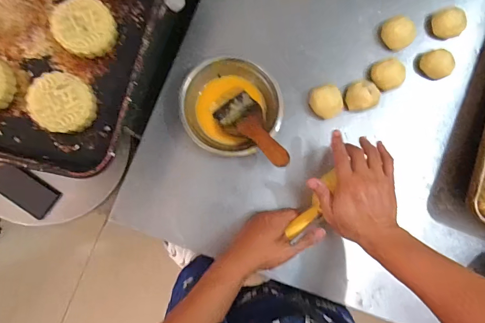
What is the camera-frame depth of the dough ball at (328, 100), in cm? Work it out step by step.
Opposite edges: (308, 102), (343, 102)
Physical size parallel to the image plane ≈ 6.3 cm
Size in the image = 343 - 308 = 35 px
Focal length ≈ 340 px
Distance from the camera = focal length · physical size / size in the image = 340 · 6.3 / 35 = 61.2 cm
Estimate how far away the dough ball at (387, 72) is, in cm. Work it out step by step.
Opposite edges: (369, 74), (405, 74)
Physical size parallel to the image plane ≈ 6.7 cm
Size in the image = 405 - 369 = 36 px
Distance from the camera = focal length · physical size / size in the image = 340 · 6.7 / 36 = 63.3 cm
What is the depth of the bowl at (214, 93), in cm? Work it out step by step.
Opposite edges: (179, 106), (282, 106)
Physical size parallel to the image plane ≈ 17.9 cm
Size in the image = 282 - 179 = 103 px
Distance from the camera = focal length · physical size / size in the image = 340 · 17.9 / 103 = 59.1 cm
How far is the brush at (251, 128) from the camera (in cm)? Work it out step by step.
Opposite edges: (225, 102), (287, 164)
Physical size parallel to the image plane ≈ 14.5 cm
Size in the image = √((287 - 225)² + (164 - 102)²) = 88 px
Distance from the camera = focal length · physical size / size in the image = 340 · 14.5 / 88 = 56.0 cm
